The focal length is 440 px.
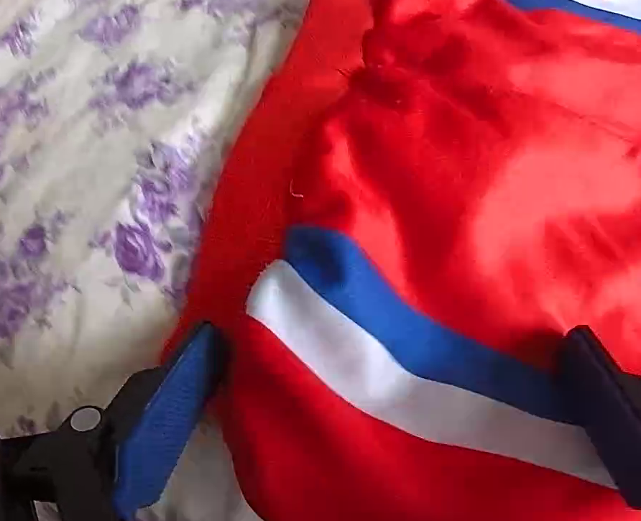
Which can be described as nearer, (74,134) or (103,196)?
(103,196)

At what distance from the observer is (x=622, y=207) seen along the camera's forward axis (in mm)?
114

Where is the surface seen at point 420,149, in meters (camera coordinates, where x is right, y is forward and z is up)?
(0.027, 0.115, 0.030)

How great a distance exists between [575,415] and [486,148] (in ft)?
0.24

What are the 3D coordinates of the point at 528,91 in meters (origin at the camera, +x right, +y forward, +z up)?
(0.068, 0.126, 0.056)

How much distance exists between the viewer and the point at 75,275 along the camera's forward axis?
0.13 m

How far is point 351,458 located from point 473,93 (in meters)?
0.11

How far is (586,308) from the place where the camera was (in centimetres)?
10.2

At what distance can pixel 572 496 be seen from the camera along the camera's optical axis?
0.07m

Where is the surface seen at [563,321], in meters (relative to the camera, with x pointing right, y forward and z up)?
(0.061, 0.100, -0.017)

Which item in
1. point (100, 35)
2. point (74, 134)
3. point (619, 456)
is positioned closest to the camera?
point (619, 456)

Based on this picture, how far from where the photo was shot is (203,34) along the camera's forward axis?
0.20 m

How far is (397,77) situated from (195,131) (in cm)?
7.7

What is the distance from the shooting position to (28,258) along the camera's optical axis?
0.13m

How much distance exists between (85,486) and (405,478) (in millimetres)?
61

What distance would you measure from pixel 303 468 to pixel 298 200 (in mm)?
66

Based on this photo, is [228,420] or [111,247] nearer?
[228,420]

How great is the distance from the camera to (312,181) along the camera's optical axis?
0.375 feet

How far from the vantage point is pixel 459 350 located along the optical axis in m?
0.10

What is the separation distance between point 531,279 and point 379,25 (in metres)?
0.11

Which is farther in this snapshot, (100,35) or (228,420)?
(100,35)

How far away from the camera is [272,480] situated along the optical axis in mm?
85

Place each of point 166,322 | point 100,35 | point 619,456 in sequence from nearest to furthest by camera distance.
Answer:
point 619,456 < point 166,322 < point 100,35
